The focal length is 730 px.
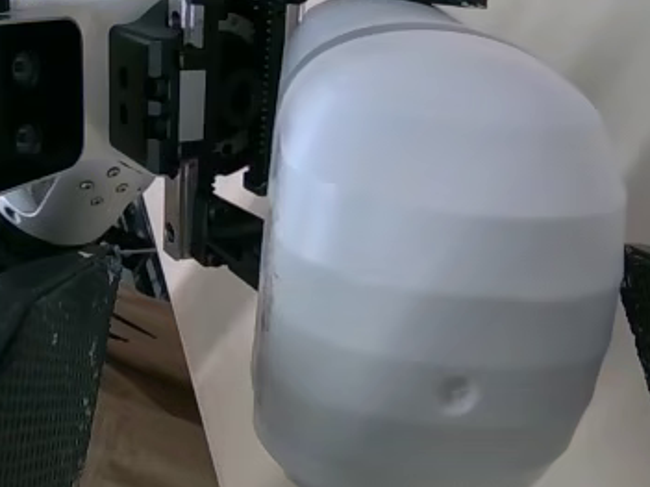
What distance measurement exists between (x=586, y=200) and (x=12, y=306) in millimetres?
65

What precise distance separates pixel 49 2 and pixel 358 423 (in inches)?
5.43

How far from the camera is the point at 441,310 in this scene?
0.078 metres

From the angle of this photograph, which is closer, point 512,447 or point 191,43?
point 512,447

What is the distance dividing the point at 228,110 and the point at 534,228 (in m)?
0.128

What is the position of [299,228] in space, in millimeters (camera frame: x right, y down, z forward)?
(-3, -2, 85)

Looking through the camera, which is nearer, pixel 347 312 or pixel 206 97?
pixel 347 312

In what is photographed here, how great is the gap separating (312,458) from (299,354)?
0.013 m

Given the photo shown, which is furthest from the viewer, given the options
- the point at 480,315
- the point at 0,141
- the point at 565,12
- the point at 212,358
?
the point at 212,358

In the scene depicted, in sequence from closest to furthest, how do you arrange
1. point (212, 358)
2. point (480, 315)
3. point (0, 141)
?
point (480, 315), point (0, 141), point (212, 358)

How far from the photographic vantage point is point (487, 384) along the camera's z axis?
79 mm

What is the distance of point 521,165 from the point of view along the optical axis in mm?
84

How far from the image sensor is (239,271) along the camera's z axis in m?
0.202

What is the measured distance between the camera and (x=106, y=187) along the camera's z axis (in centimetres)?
27.0

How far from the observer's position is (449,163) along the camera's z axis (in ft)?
0.270

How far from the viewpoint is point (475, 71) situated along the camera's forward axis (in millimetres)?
90

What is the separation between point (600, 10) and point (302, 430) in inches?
8.10

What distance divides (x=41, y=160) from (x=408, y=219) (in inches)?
4.62

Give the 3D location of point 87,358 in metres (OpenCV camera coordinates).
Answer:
(-0.028, 0.014, 0.085)

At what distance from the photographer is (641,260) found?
0.296 feet

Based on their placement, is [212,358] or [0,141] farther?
[212,358]

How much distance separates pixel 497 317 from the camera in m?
0.079

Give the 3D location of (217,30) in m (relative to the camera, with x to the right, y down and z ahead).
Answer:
(-0.028, -0.055, 0.183)
